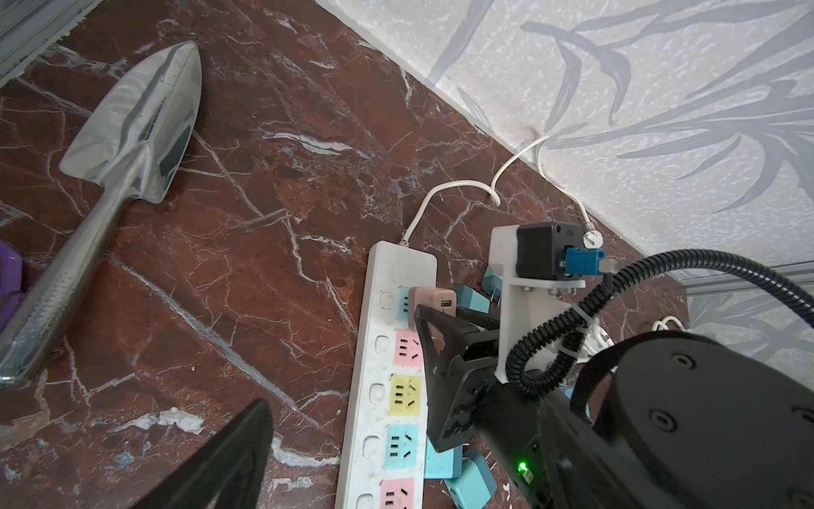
Q: Where's the white power strip relative to the claw, left or right?
A: left
Q: wrist camera: gripper needs up or down to point at the shiny metal trowel?
A: up
Q: lateral delta fingertips to the shiny metal trowel
Give it in millimetres.
A: left: 235
Q: What is the depth value of the shiny metal trowel in millimetres? Leave out the unit.
A: 242
Q: Along the approach direction, how far is the white power strip past the fingertips in millimetres? Leave out the unit.
A: 83
